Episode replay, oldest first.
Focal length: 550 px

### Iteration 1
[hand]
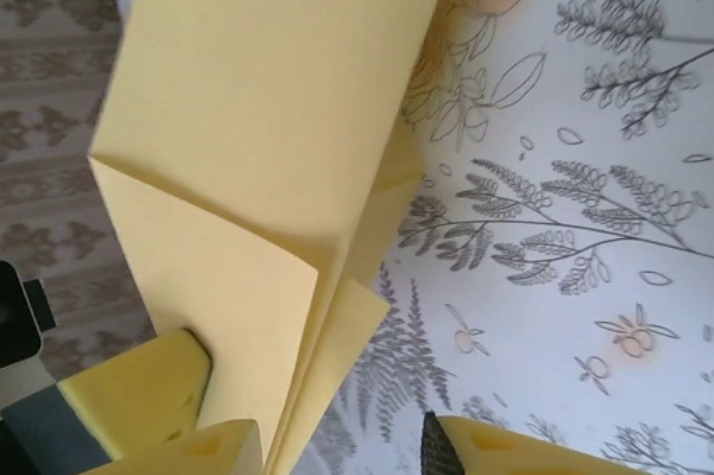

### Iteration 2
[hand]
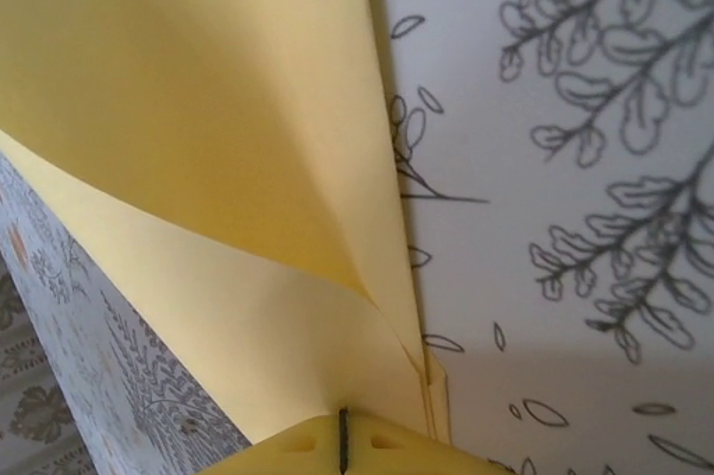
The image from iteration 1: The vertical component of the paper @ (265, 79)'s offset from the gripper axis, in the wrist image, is 49 millimeters up.
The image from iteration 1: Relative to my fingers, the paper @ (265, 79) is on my left.
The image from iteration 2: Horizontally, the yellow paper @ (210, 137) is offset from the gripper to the left.
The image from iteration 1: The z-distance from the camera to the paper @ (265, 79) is 137 millimeters.
